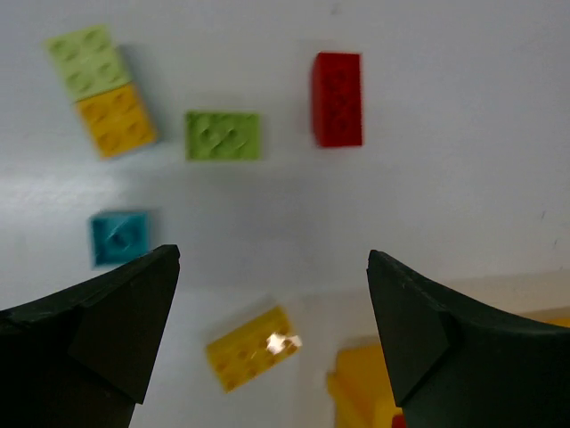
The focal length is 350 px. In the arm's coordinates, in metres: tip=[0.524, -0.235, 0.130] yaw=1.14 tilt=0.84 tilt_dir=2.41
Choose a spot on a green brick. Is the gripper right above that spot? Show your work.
Green brick: pixel (85, 58)
Spot straight below the gripper: (229, 227)
Error right in the image: about -0.081 m
Error up in the image: about 0.094 m
Image right, in the arm's axes = (cos(yaw), sin(yaw)) = (cos(1.14), sin(1.14)) = (0.418, 0.909)
Image up, in the arm's axes = (-sin(yaw), cos(yaw)) = (-0.909, 0.418)
Move = error right * image right + error up * image up = -0.081 * (0.418, 0.909) + 0.094 * (-0.909, 0.418) = (-0.119, -0.034) m
Goal = tip + move = (0.524, -0.235) + (-0.119, -0.034) = (0.405, -0.269) m
Distance to move = sqrt((-0.119)^2 + (-0.034)^2) = 0.124 m
Lined up (within 0.02 m)? 0.124 >= 0.02, so no
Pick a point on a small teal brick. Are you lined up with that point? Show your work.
Small teal brick: pixel (119, 234)
Spot straight below the gripper: (229, 227)
Error right in the image: about -0.069 m
Error up in the image: about 0.000 m
Image right, in the arm's axes = (cos(yaw), sin(yaw)) = (cos(1.14), sin(1.14)) = (0.418, 0.909)
Image up, in the arm's axes = (-sin(yaw), cos(yaw)) = (-0.909, 0.418)
Move = error right * image right + error up * image up = -0.069 * (0.418, 0.909) + 0.000 * (-0.909, 0.418) = (-0.029, -0.063) m
Goal = tip + move = (0.524, -0.235) + (-0.029, -0.063) = (0.495, -0.298) m
Distance to move = sqrt((-0.029)^2 + (-0.063)^2) = 0.069 m
Lined up (within 0.02 m)? 0.069 >= 0.02, so no
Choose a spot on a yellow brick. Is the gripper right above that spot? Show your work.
Yellow brick: pixel (113, 115)
Spot straight below the gripper: (229, 227)
Error right in the image: about -0.069 m
Error up in the image: about 0.066 m
Image right, in the arm's axes = (cos(yaw), sin(yaw)) = (cos(1.14), sin(1.14)) = (0.418, 0.909)
Image up, in the arm's axes = (-sin(yaw), cos(yaw)) = (-0.909, 0.418)
Move = error right * image right + error up * image up = -0.069 * (0.418, 0.909) + 0.066 * (-0.909, 0.418) = (-0.089, -0.035) m
Goal = tip + move = (0.524, -0.235) + (-0.089, -0.035) = (0.435, -0.270) m
Distance to move = sqrt((-0.089)^2 + (-0.035)^2) = 0.096 m
Lined up (within 0.02 m)? 0.096 >= 0.02, so no
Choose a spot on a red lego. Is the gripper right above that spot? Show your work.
Red lego: pixel (335, 80)
Spot straight below the gripper: (229, 227)
Error right in the image: about 0.069 m
Error up in the image: about 0.102 m
Image right, in the arm's axes = (cos(yaw), sin(yaw)) = (cos(1.14), sin(1.14)) = (0.418, 0.909)
Image up, in the arm's axes = (-sin(yaw), cos(yaw)) = (-0.909, 0.418)
Move = error right * image right + error up * image up = 0.069 * (0.418, 0.909) + 0.102 * (-0.909, 0.418) = (-0.064, 0.105) m
Goal = tip + move = (0.524, -0.235) + (-0.064, 0.105) = (0.460, -0.130) m
Distance to move = sqrt((-0.064)^2 + 0.105^2) = 0.123 m
Lined up (within 0.02 m)? 0.123 >= 0.02, so no
